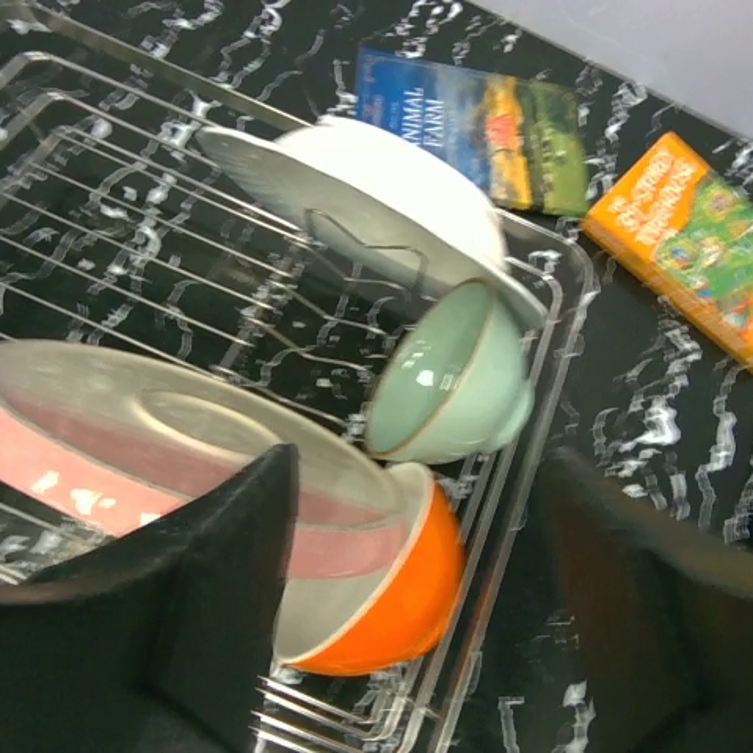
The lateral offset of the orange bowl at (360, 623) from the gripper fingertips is 2.5 centimeters to the left.
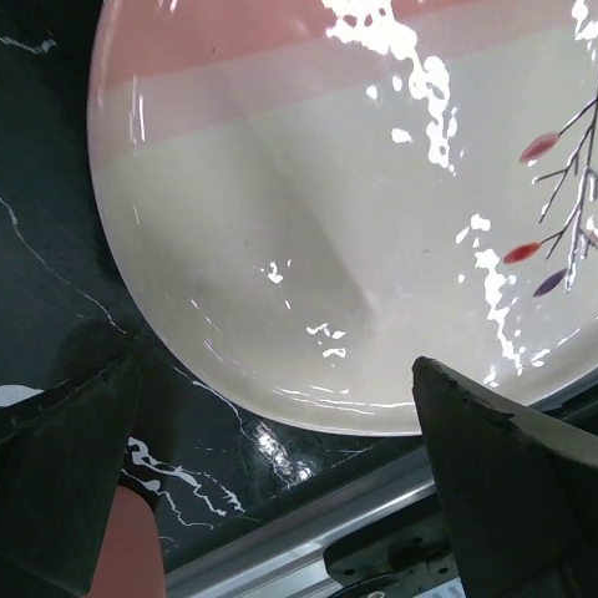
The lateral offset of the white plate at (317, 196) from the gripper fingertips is 1.2 centimeters to the right.
